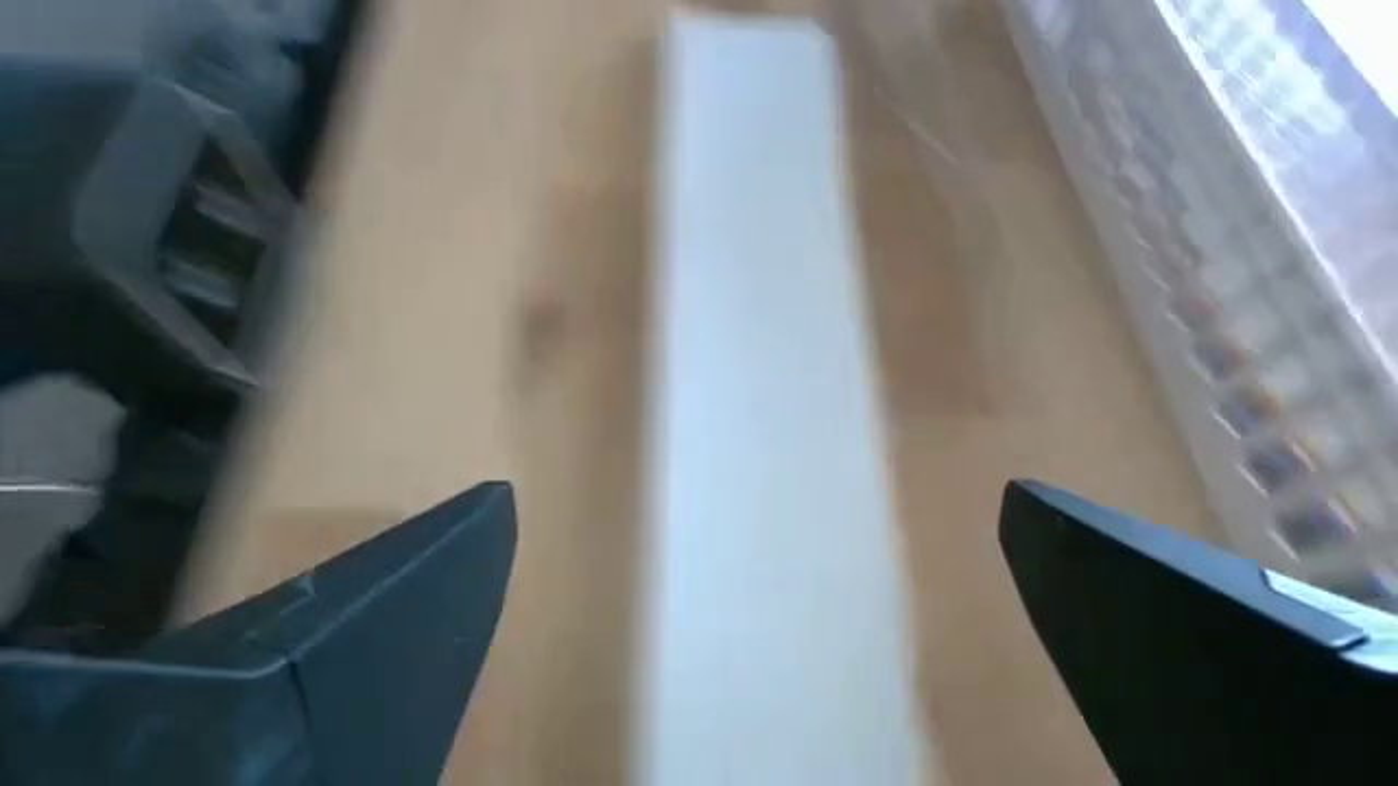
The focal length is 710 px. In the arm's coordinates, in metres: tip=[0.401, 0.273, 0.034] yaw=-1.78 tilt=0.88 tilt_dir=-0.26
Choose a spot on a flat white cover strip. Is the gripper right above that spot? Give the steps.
Flat white cover strip: pixel (754, 372)
Spot straight below the gripper: (733, 590)
Error right in the image ≈ 0.006 m
Error up in the image ≈ 0.053 m
Image right, in the arm's axes = (cos(yaw), sin(yaw)) = (cos(-1.78), sin(-1.78)) = (-0.208, -0.978)
Image up, in the arm's axes = (-sin(yaw), cos(yaw)) = (0.978, -0.208)
Move = error right * image right + error up * image up = 0.006 * (-0.208, -0.978) + 0.053 * (0.978, -0.208) = (0.051, -0.017) m
Goal = tip + move = (0.401, 0.273) + (0.051, -0.017) = (0.452, 0.256) m
Distance to move = sqrt(0.051^2 + (-0.017)^2) = 0.054 m
Lined up (within 0.02 m)? 0.054 >= 0.02, so no
